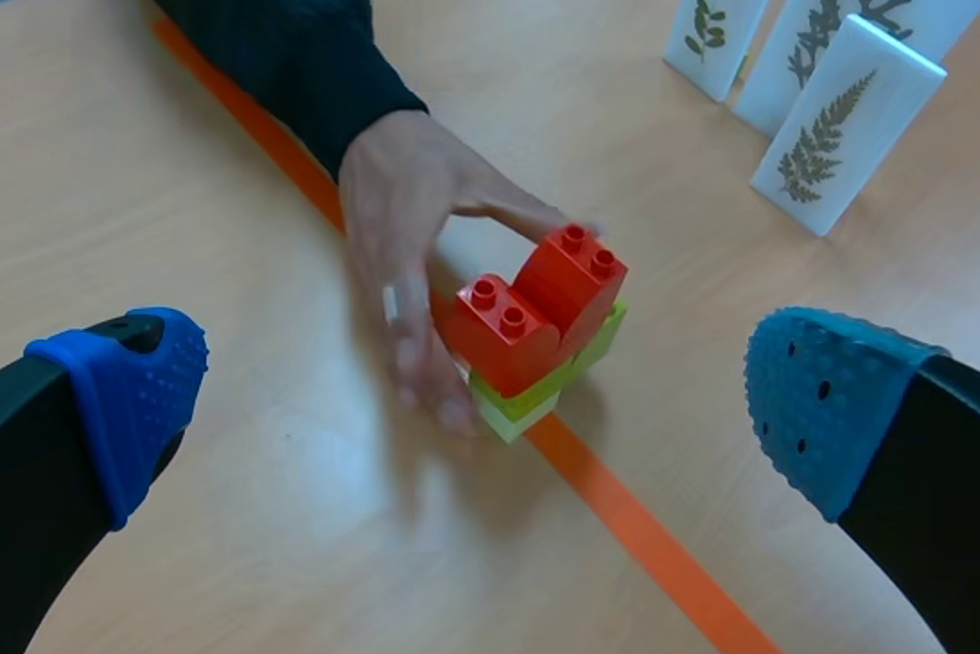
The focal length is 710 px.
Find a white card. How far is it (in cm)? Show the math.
Position in the image: (871, 85)
Opposite edges: (789, 212), (899, 41)
Size in pixels = √((899 − 789)² + (212 − 41)²) = 203 px
Physical size ≈ 10.6 cm
Depth = focal length × physical size ÷ size in pixels = 710 × 10.6 ÷ 203 = 37.1 cm
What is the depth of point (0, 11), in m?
0.50
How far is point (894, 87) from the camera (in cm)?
34.4
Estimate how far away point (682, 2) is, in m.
0.47
